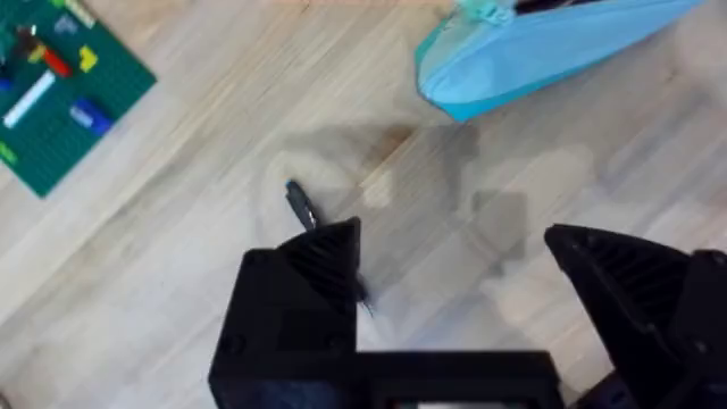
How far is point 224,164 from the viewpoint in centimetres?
37.9

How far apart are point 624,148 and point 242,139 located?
340 mm

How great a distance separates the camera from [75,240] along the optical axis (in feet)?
1.27

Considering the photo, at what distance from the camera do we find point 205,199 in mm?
381

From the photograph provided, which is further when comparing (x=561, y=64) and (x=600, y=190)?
(x=600, y=190)

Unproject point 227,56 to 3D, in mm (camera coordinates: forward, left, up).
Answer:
(375, 119, 138)

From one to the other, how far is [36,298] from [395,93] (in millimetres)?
387

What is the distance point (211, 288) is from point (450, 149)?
253 millimetres

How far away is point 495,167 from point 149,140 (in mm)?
316

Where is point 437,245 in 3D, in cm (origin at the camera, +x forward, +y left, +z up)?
(37.5, -7.1, -3.3)

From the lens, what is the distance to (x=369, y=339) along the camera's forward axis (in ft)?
1.25

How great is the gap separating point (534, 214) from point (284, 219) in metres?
0.23

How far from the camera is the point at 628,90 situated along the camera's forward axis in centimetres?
36.3

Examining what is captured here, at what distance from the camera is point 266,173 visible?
0.38 meters

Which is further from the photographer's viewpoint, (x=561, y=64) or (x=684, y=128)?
(x=684, y=128)

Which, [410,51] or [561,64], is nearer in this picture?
[561,64]

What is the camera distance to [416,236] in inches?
14.77

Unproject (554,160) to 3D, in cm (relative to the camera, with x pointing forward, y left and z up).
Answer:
(36.8, -17.3, 4.3)

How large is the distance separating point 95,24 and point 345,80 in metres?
0.23

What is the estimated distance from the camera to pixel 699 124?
36.2 centimetres

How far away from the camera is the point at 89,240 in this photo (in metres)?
0.39
